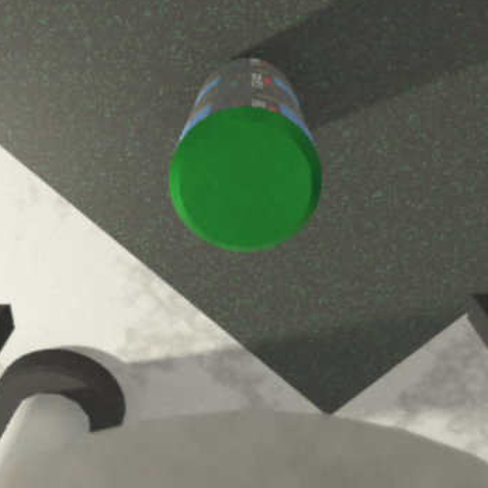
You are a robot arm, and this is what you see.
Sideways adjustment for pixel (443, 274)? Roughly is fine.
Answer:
Right 5 in
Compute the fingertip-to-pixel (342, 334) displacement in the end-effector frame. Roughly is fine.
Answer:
Right 3 in, then down 6 in, then forward 9 in
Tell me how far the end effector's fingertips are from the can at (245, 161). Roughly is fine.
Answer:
About 4 in
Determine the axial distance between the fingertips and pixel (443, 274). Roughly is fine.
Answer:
About 9 in
